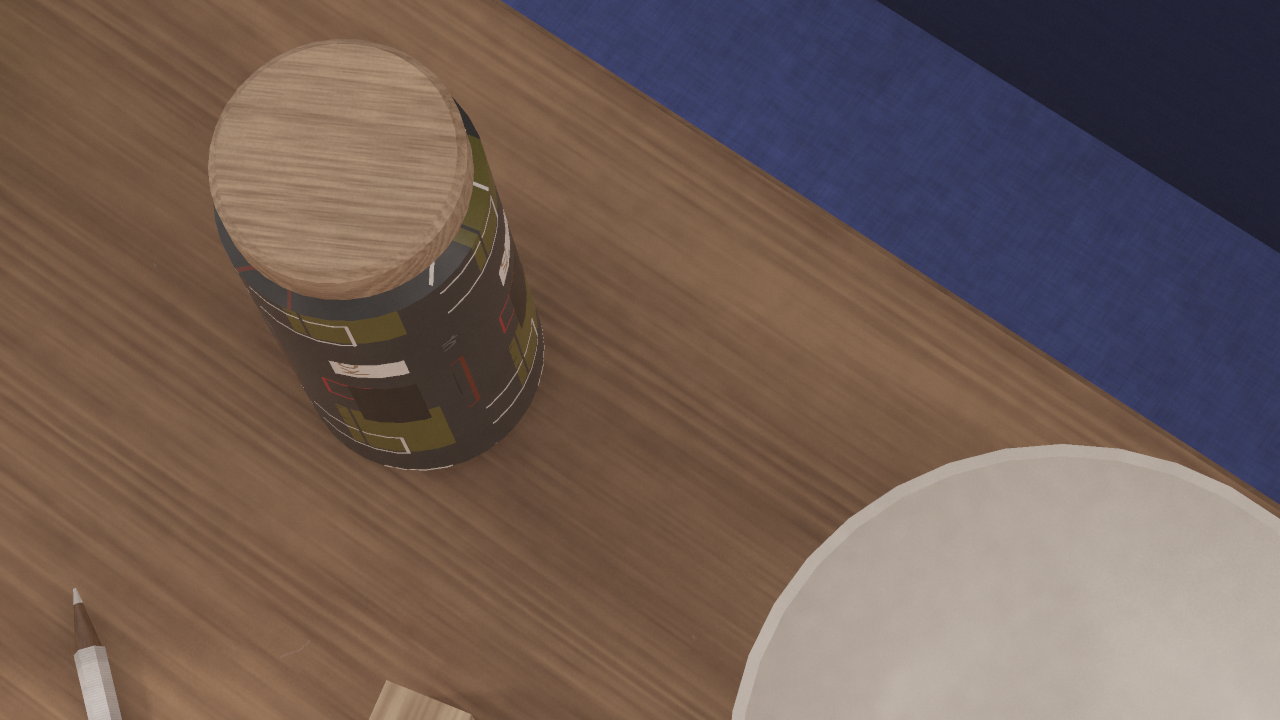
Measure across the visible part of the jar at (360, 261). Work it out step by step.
True size ≈ 6.0 cm
Edges: (252, 297), (504, 214)
Size in the image = √((504 - 252)² + (297 - 214)²) = 265 px
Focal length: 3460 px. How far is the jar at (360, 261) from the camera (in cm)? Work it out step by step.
Distance = focal length × true size / size in the image = 3460 × 6.0 / 265 = 78.3 cm
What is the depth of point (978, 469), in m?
0.810
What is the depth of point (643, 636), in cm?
85.4
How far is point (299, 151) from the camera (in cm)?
74.4
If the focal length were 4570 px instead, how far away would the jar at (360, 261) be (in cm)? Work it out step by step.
Distance = focal length × true size / size in the image = 4570 × 6.0 / 265 = 103.5 cm
